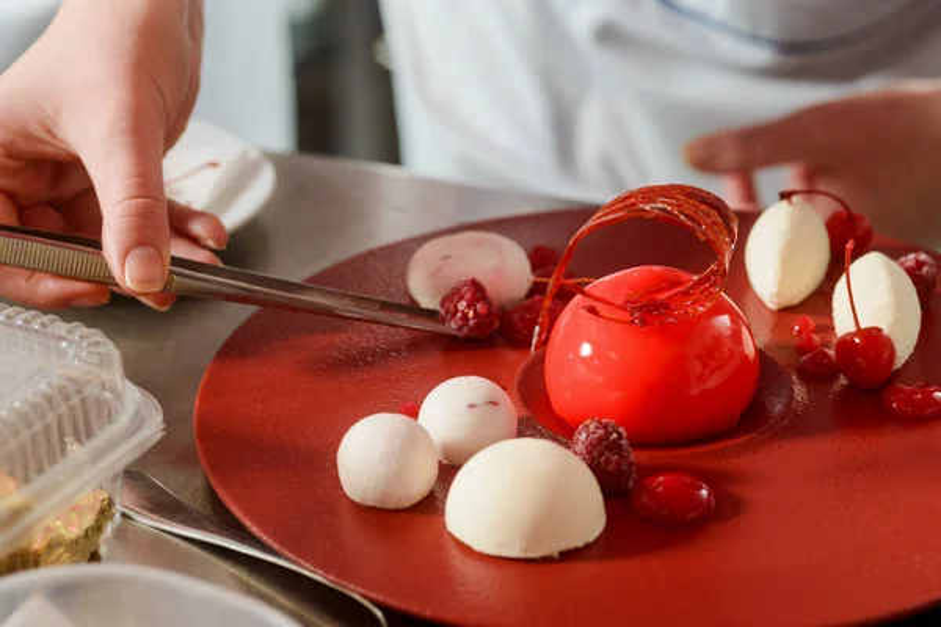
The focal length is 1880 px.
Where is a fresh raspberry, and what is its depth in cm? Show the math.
Pixel: (606, 453)
Endpoints: (587, 420), (626, 491)
Size in the image = sqrt((626 - 587)^2 + (491 - 420)^2) = 81 px
Physical size ≈ 2.3 cm
Depth = focal length * physical size / size in the image = 1880 * 2.3 / 81 = 53.4 cm
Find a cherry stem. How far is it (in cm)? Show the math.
Pixel: (849, 286)
Endpoints: (847, 242), (857, 329)
Size in the image = sqrt((857 - 847)^2 + (329 - 242)^2) = 88 px
Physical size ≈ 2.9 cm
Depth = focal length * physical size / size in the image = 1880 * 2.9 / 88 = 62.0 cm
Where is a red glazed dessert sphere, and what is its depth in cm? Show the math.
Pixel: (651, 364)
Endpoints: (546, 350), (756, 380)
Size in the image = sqrt((756 - 546)^2 + (380 - 350)^2) = 212 px
Physical size ≈ 6.4 cm
Depth = focal length * physical size / size in the image = 1880 * 6.4 / 212 = 56.8 cm
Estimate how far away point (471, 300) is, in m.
0.62
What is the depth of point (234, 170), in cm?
77.4
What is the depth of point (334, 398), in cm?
58.8
